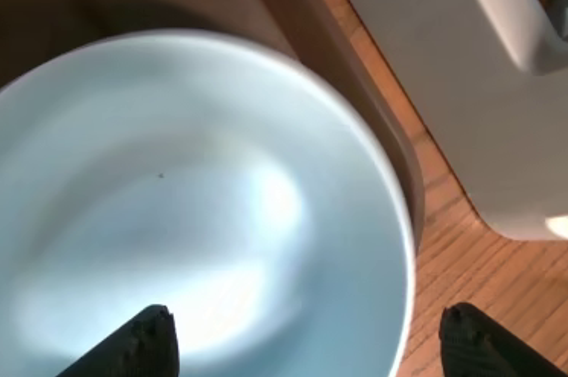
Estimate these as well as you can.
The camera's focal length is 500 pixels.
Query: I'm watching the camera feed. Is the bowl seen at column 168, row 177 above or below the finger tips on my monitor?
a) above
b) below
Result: a
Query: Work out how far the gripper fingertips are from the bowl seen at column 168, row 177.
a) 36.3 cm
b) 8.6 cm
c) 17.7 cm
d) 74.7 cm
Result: b
